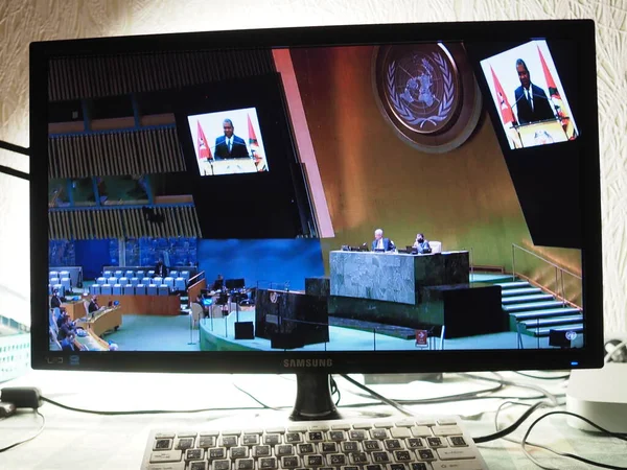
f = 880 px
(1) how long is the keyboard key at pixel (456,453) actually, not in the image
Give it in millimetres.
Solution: 31 millimetres
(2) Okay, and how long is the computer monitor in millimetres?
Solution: 547 millimetres
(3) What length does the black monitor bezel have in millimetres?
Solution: 541 millimetres
